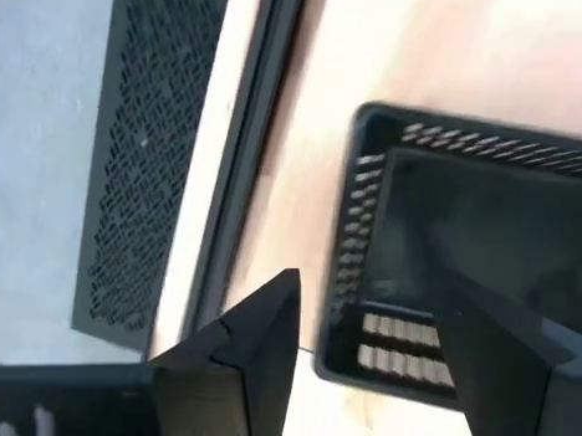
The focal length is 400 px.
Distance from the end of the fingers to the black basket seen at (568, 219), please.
138mm

